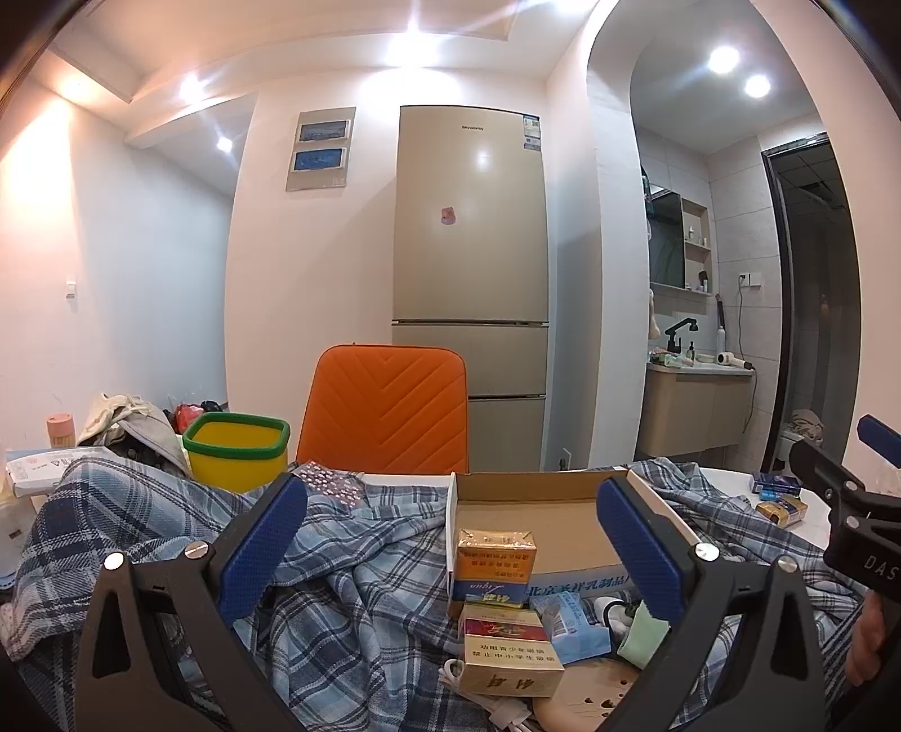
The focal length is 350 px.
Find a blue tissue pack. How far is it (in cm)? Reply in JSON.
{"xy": [574, 636], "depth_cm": 16.0}
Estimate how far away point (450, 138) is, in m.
0.98
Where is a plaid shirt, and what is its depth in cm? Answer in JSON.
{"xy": [352, 636], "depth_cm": 19.1}
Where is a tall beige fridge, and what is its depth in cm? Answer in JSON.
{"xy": [471, 224], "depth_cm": 103.8}
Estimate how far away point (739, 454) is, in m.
1.47
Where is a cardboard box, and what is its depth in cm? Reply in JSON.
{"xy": [508, 651], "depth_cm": 14.5}
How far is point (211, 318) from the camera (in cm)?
274.2
